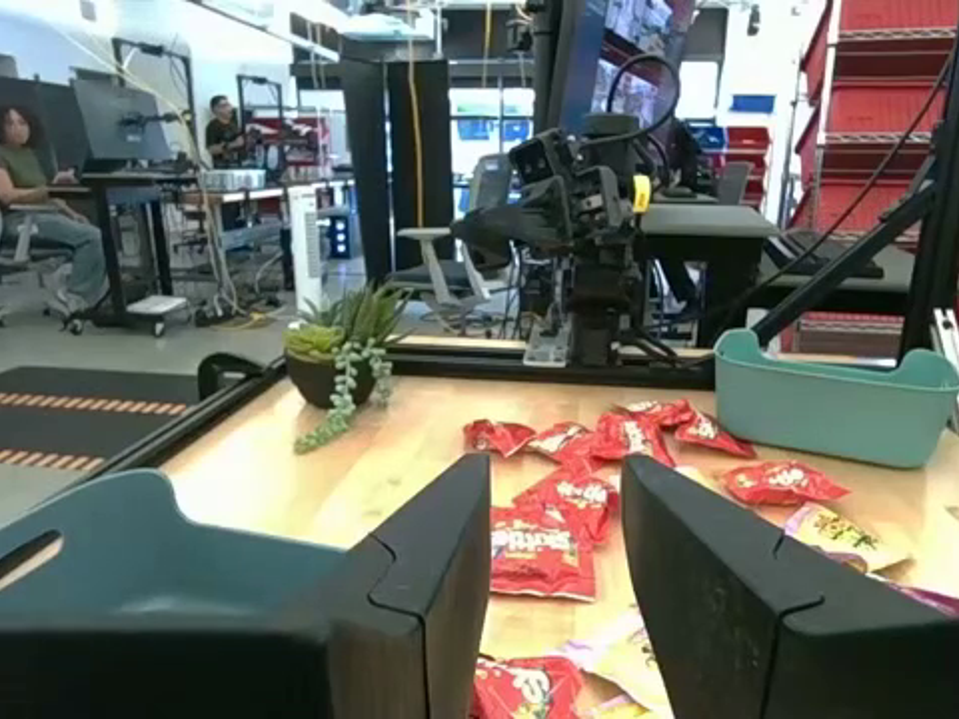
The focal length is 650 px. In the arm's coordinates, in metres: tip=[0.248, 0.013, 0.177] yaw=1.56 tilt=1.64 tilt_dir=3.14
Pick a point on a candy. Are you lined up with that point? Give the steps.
Candy: at (774, 482)
Where the gripper would land if it went straight down: below the picture
Error right in the picture ~ 0.189 m
Error up in the picture ~ 0.356 m
Picture right, in the arm's axes = (cos(yaw), sin(yaw)) = (cos(1.56), sin(1.56)) = (0.011, 1.000)
Picture up, in the arm's axes = (-sin(yaw), cos(yaw)) = (-1.000, 0.011)
Move = error right * picture right + error up * picture up = 0.189 * (0.011, 1.000) + 0.356 * (-1.000, 0.011) = (-0.354, 0.193) m
Target = tip + move = (0.248, 0.013) + (-0.354, 0.193) = (-0.106, 0.206) m
Length of the move = sqrt((-0.354)**2 + 0.193**2) = 0.403 m
Lined up (within 0.02 m)? 0.403 >= 0.02, so no
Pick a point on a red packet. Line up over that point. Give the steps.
Red packet: at (542, 556)
Where the gripper would land if it went straight down: below the picture
Error right in the picture ~ 0.006 m
Error up in the picture ~ 0.247 m
Picture right, in the arm's axes = (cos(yaw), sin(yaw)) = (cos(1.56), sin(1.56)) = (0.011, 1.000)
Picture up, in the arm's axes = (-sin(yaw), cos(yaw)) = (-1.000, 0.011)
Move = error right * picture right + error up * picture up = 0.006 * (0.011, 1.000) + 0.247 * (-1.000, 0.011) = (-0.247, 0.009) m
Target = tip + move = (0.248, 0.013) + (-0.247, 0.009) = (0.001, 0.022) m
Length of the move = sqrt((-0.247)**2 + 0.009**2) = 0.247 m
Already lined up (within 0.02 m)? 0.247 >= 0.02, so no
